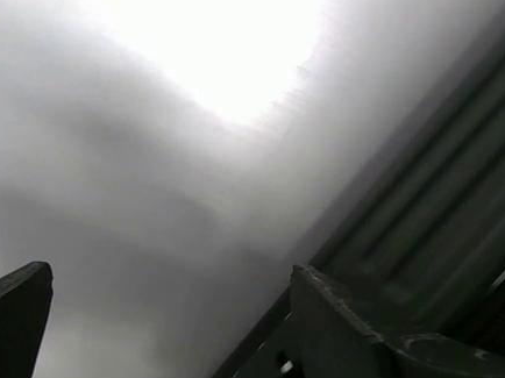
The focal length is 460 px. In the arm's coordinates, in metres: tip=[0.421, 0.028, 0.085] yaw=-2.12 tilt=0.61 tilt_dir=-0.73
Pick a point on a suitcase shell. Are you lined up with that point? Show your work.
Suitcase shell: at (474, 184)
Spot straight below the gripper: (157, 216)
Gap right in the picture ≈ 0.094 m
Gap up in the picture ≈ 0.030 m
Picture right, in the arm's axes = (cos(yaw), sin(yaw)) = (cos(-2.12), sin(-2.12)) = (-0.522, -0.853)
Picture up, in the arm's axes = (-sin(yaw), cos(yaw)) = (0.853, -0.522)
Move = gap right · picture right + gap up · picture up = 0.094 · (-0.522, -0.853) + 0.030 · (0.853, -0.522) = (-0.023, -0.096) m
Target = tip + move = (0.421, 0.028) + (-0.023, -0.096) = (0.398, -0.068) m
Length of the move = √((-0.023)² + (-0.096)²) = 0.099 m
Lined up (within 0.02 m)? 0.099 ≥ 0.02, so no
